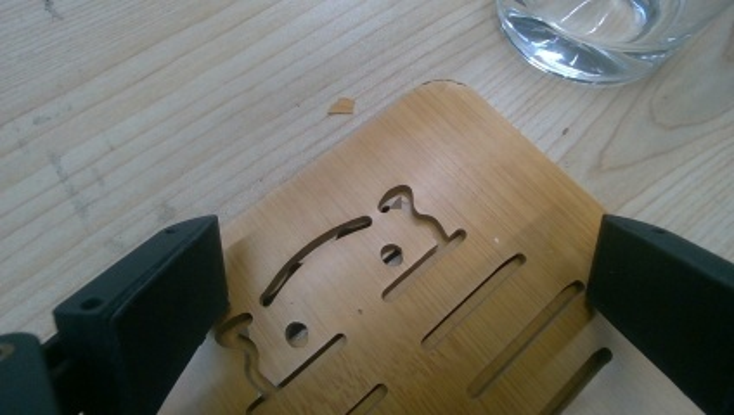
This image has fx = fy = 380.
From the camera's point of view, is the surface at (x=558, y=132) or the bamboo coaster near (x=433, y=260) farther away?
The surface at (x=558, y=132) is further.
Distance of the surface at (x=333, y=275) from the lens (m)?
About 0.099 meters.
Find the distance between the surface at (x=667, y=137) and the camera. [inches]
Close to 4.9 inches.
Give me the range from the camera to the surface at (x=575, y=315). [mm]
I'd estimate 96 millimeters.
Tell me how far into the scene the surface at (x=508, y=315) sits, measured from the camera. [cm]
9.5 centimeters from the camera.
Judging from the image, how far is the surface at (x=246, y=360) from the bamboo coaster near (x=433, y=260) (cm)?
Just about 5.4 centimeters.
